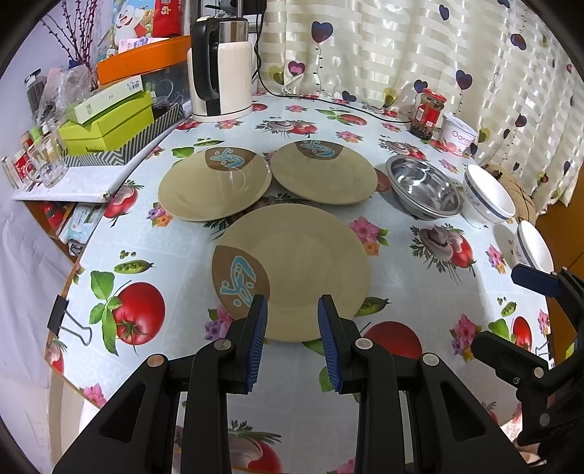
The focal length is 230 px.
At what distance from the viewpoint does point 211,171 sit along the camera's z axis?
0.289 metres

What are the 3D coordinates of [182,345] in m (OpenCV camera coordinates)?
(-0.094, 0.088, 0.166)

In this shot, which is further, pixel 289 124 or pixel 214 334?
pixel 289 124

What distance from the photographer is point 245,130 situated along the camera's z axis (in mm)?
387

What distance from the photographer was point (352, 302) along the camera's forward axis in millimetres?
191

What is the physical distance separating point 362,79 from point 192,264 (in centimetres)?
62.3

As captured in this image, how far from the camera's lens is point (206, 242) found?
0.231m

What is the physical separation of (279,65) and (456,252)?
22.90 inches

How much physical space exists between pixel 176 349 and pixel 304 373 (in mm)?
112

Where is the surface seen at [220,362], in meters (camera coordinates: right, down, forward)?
(-0.024, 0.041, 0.067)

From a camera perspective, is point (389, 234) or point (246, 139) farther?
point (246, 139)

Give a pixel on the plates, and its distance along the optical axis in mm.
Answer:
[292, 270], 215 mm

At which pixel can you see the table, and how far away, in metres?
(420, 292), 0.212 metres

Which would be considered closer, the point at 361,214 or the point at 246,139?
the point at 361,214

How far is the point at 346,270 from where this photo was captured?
214 mm

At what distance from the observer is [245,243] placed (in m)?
0.224

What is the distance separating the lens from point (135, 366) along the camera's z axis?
146mm

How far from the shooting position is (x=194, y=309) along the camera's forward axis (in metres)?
0.188

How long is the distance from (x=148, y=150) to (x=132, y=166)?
0.058m
